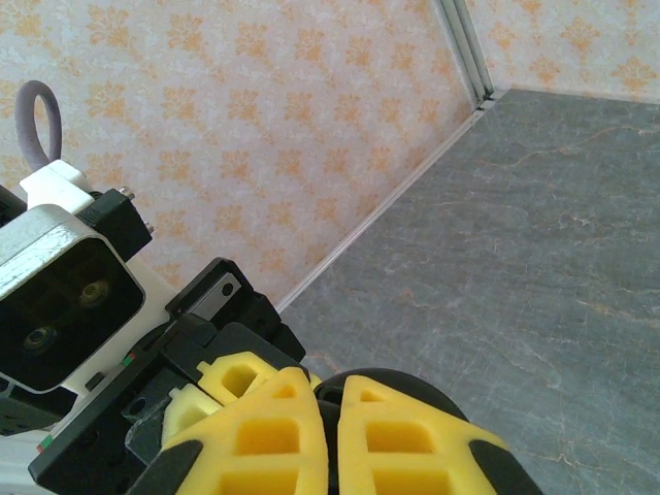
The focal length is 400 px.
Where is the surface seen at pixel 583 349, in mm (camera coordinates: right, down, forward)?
(261, 110, 419)

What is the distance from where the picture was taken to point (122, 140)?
57.0 centimetres

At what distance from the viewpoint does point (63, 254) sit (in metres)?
0.106

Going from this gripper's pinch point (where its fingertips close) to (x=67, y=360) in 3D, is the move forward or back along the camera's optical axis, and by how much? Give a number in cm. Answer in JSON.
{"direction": "forward", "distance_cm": 2.8}

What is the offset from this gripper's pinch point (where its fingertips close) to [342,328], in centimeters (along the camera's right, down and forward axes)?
(1.3, 9.3, 52.1)

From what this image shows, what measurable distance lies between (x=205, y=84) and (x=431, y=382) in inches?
20.41

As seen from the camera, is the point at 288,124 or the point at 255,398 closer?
the point at 255,398

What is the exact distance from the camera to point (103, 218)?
0.125 m

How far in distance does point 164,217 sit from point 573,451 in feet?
2.000

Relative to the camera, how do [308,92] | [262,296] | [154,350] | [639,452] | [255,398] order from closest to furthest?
[255,398], [154,350], [262,296], [639,452], [308,92]

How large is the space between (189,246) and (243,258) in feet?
0.332

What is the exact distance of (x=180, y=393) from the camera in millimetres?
136

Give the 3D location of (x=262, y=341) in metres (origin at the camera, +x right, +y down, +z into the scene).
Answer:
(-0.026, 0.035, 0.145)

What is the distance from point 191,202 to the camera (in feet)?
2.142

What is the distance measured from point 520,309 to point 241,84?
0.507 meters

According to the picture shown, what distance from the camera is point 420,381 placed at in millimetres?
113

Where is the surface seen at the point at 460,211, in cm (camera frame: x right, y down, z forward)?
(19.8, -5.0, 63.1)

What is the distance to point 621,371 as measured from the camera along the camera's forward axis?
0.388 metres

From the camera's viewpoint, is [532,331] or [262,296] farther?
[532,331]

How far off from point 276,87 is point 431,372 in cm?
48.5

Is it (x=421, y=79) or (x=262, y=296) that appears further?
(x=421, y=79)

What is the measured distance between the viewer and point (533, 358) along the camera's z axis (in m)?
0.439

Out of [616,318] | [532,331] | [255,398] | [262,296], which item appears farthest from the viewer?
[532,331]

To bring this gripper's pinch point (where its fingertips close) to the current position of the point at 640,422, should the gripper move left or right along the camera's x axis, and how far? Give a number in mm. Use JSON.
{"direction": "right", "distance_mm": 274}

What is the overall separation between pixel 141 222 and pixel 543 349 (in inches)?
17.34

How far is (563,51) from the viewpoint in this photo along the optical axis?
2.056ft

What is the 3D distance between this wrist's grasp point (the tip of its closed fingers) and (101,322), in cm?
8.1
